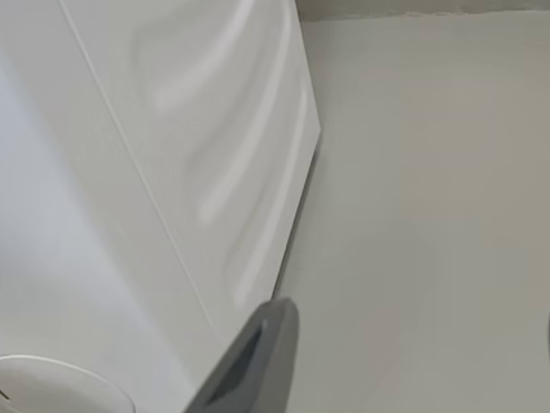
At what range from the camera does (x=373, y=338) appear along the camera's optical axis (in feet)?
1.708

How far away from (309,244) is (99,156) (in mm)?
314

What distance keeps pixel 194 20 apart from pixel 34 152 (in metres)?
0.163

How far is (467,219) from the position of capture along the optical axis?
0.591 meters

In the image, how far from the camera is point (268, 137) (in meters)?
0.555

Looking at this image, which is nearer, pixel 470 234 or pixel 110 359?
pixel 110 359

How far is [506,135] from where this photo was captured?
66.7cm

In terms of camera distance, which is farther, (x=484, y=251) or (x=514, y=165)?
(x=514, y=165)

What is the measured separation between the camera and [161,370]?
1.400 ft

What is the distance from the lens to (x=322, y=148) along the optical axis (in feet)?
2.374

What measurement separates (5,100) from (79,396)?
0.845 ft

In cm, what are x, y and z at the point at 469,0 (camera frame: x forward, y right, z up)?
(86.0, 27.2, 29.2)

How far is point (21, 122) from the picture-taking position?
0.980 feet

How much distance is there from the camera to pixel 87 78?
325 millimetres

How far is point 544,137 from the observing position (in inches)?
25.53

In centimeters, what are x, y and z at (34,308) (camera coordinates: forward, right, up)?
(40.4, -13.9, -6.1)

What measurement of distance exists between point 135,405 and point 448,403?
22.6 cm

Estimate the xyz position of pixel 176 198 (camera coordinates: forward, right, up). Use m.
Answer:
(0.407, -0.058, 0.004)

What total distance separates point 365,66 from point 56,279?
560 mm

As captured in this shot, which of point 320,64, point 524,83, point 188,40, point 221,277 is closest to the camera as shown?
point 188,40

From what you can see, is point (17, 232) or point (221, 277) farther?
point (221, 277)

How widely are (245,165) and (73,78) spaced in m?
0.209

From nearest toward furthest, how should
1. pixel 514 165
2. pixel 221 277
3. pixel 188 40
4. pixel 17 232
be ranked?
pixel 17 232, pixel 188 40, pixel 221 277, pixel 514 165
